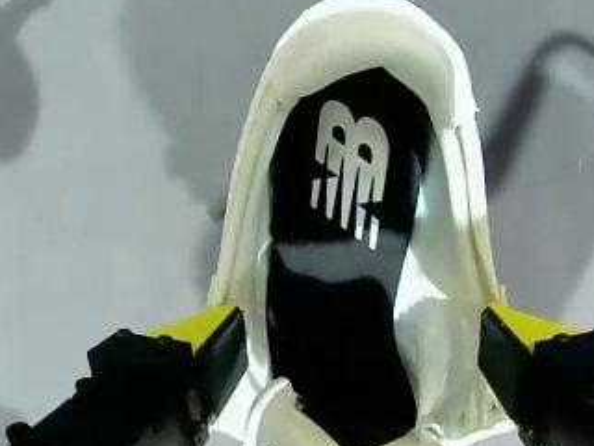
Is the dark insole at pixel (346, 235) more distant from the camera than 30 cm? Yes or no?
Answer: No.
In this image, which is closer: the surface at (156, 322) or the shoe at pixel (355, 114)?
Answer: shoe at pixel (355, 114)
